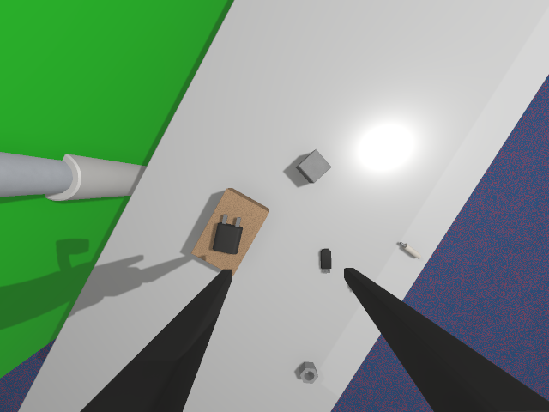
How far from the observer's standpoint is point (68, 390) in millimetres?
464

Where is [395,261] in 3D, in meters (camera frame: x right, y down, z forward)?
(0.241, 0.111, 0.453)

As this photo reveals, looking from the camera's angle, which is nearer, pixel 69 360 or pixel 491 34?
pixel 491 34

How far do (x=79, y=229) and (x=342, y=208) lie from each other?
60.8 cm

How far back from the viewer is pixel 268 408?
0.48m

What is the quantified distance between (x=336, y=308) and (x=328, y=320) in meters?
0.03

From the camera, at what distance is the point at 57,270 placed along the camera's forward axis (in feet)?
1.80

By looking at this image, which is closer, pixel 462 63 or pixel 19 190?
pixel 19 190

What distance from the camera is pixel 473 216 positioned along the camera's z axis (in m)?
1.09

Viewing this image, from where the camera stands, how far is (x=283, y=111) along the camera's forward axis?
42.1 cm

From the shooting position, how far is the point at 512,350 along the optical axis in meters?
1.16

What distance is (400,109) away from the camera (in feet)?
1.40

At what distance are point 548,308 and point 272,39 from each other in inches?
69.84

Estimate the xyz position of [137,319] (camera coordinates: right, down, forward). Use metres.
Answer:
(-0.273, 0.227, 0.453)

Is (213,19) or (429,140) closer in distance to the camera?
(429,140)

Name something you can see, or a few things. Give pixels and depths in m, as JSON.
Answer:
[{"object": "nut", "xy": [308, 376], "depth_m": 0.464}, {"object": "box", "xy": [248, 224], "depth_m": 0.380}, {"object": "plug", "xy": [227, 236], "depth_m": 0.362}, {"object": "block", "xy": [313, 166], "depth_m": 0.391}]

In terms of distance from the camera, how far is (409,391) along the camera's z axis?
46.19 inches

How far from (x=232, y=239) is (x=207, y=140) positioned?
0.19 m
